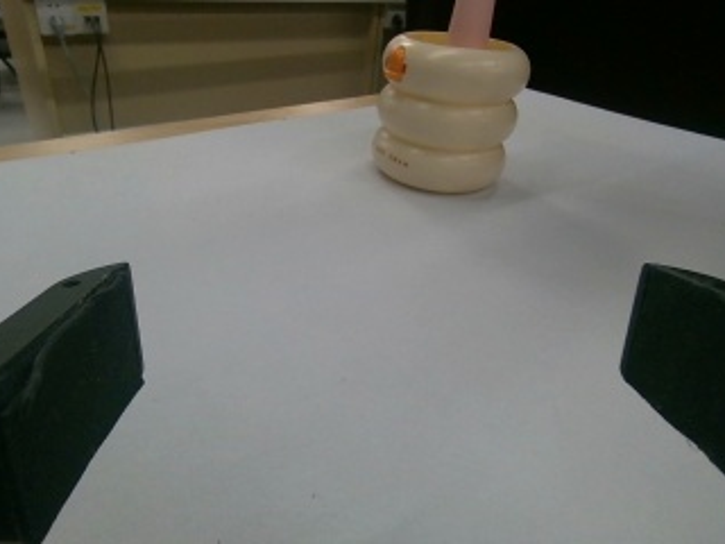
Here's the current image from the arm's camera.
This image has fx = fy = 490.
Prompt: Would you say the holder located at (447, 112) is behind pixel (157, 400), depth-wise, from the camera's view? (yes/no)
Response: Yes.

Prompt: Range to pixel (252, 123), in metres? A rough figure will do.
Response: 0.48 metres.

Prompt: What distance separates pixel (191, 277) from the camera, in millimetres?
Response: 250 millimetres.

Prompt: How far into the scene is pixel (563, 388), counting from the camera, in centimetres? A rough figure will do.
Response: 21 centimetres.

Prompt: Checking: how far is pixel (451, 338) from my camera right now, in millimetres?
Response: 232 millimetres.

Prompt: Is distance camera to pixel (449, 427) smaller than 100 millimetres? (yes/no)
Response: No.

